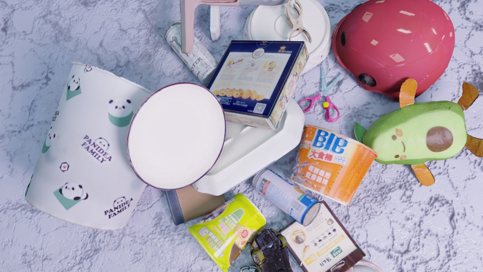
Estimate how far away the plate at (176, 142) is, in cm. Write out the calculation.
Endpoints: (176, 83), (176, 189)
True size ≈ 18.5 cm
Size in the image = 189 − 83 = 106 px
Focal length ≈ 350 px
Depth = focal length × true size ÷ size in the image = 350 × 18.5 ÷ 106 = 61.1 cm
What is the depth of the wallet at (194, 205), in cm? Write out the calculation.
Endpoints: (170, 211), (223, 194)
True size ≈ 11.6 cm
Size in the image = √((223 − 170)² + (211 − 194)²) = 56 px
Depth = focal length × true size ÷ size in the image = 350 × 11.6 ÷ 56 = 72.5 cm
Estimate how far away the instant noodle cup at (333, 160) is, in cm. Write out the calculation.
Endpoints: (298, 149), (363, 177)
True size ≈ 13.7 cm
Size in the image = √((363 − 298)² + (177 − 149)²) = 71 px
Depth = focal length × true size ÷ size in the image = 350 × 13.7 ÷ 71 = 67.5 cm
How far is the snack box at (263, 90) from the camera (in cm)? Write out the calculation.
Endpoints: (206, 85), (296, 84)
True size ≈ 18.0 cm
Size in the image = √((296 − 206)² + (85 − 84)²) = 90 px
Depth = focal length × true size ÷ size in the image = 350 × 18.0 ÷ 90 = 70.0 cm
